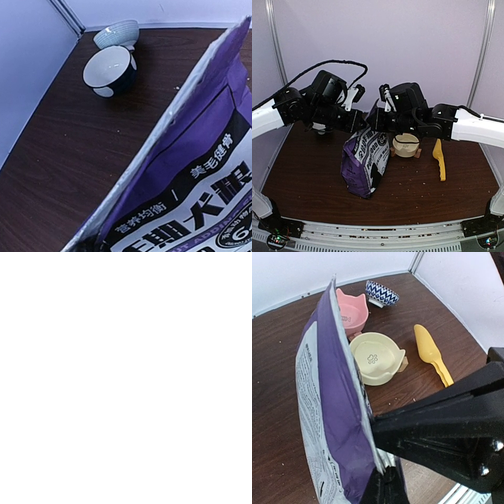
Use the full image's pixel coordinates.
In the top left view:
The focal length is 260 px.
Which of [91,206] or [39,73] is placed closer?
[91,206]

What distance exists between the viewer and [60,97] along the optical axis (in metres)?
0.626

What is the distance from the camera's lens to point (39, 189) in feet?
1.652

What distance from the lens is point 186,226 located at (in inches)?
5.48

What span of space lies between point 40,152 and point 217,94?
507 millimetres

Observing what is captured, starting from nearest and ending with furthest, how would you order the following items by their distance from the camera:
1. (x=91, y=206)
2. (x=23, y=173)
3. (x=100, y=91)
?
(x=91, y=206) → (x=100, y=91) → (x=23, y=173)

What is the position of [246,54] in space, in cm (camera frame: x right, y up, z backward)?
(24.0, 13.5, -45.5)

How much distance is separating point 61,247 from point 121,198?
0.388 metres

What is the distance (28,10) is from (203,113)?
66.4cm

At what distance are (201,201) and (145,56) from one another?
0.477 m

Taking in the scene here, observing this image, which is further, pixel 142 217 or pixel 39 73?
pixel 39 73

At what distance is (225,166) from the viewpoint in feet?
0.436

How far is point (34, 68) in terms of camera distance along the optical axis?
674 mm

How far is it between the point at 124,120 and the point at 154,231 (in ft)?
1.245

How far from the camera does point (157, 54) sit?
558 millimetres

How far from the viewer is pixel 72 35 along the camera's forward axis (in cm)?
76.1

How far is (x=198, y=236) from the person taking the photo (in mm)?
150

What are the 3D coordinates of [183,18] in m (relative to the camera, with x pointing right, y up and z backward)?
(0.146, 0.260, -0.583)

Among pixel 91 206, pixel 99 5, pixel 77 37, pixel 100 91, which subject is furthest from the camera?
pixel 77 37

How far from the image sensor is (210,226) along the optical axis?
0.151 meters

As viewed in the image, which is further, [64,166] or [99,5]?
[99,5]

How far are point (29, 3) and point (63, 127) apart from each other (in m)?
0.365

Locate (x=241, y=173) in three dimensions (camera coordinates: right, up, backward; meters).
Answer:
(0.070, -0.028, -0.143)
